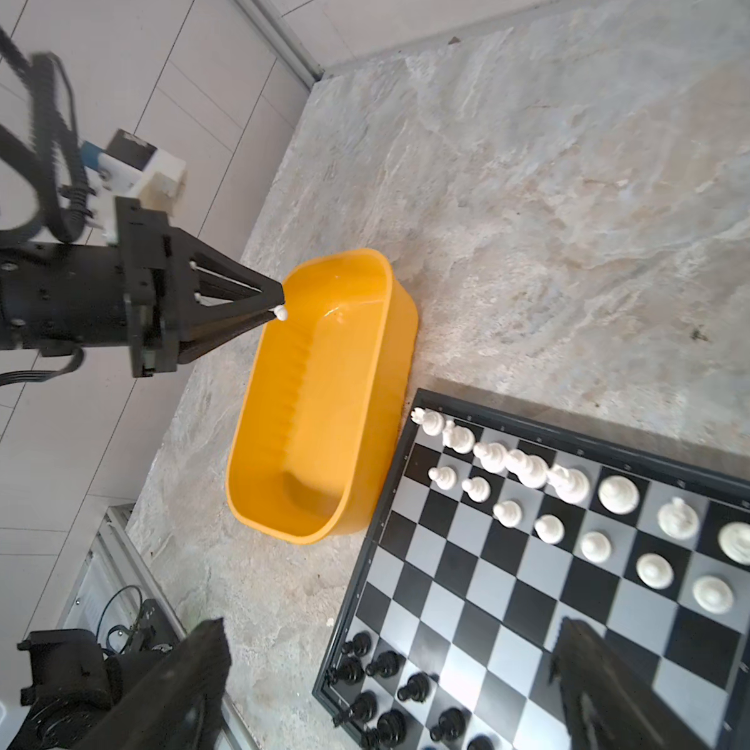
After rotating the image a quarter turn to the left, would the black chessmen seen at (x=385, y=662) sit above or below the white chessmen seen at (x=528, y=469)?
below
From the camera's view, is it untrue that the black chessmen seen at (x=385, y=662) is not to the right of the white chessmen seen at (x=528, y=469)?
no
